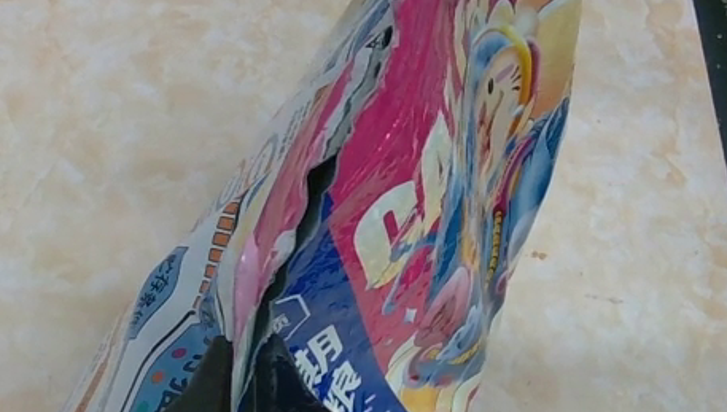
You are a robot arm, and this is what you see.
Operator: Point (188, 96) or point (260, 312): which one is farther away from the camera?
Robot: The farther one is point (188, 96).
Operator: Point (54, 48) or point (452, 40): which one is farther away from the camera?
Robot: The farther one is point (54, 48).
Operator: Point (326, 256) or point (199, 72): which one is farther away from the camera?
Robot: The farther one is point (199, 72).
